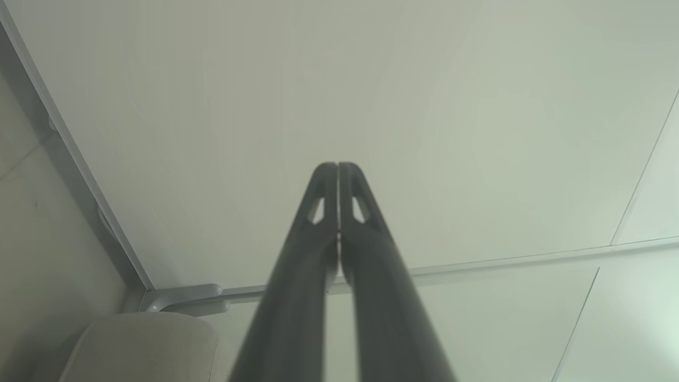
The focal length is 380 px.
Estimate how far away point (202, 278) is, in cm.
93.5
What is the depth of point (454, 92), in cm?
69.1
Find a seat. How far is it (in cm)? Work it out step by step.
Pixel: (143, 358)
Endpoints: (68, 359), (215, 359)
Apparent size = 215 - 68 = 147 px
Physical size ~ 22.5 cm
Depth = focal length * physical size / apparent size = 380 * 22.5 / 147 = 58.2 cm
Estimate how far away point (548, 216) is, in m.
0.873
